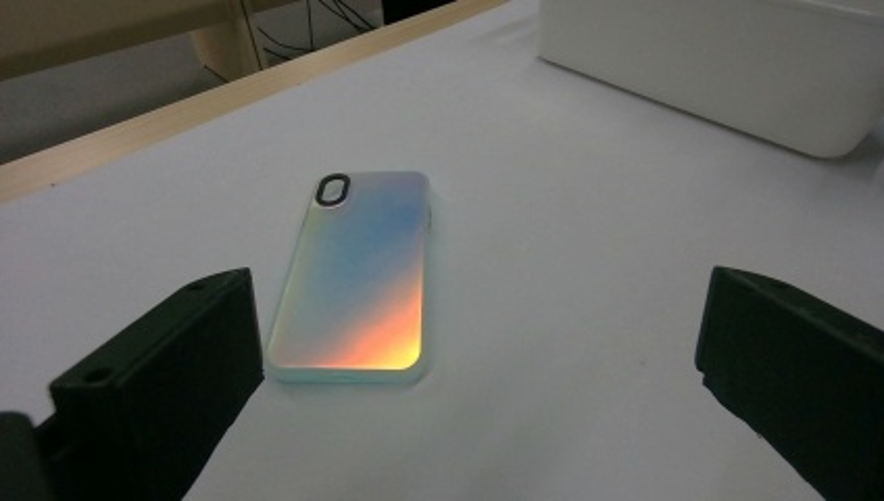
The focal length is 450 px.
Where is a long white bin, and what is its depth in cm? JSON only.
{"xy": [720, 63], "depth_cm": 32.3}
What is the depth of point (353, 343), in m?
0.21
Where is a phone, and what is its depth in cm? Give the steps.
Position in the image: (355, 276)
Edges: (288, 273), (424, 280)
Span in pixels = √((424 - 288)² + (280 - 273)²) = 136 px
True span ≈ 7.4 cm
Distance = focal length · true span / span in pixels = 450 · 7.4 / 136 = 24.5 cm
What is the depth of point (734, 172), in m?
0.32
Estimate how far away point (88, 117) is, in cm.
166.3
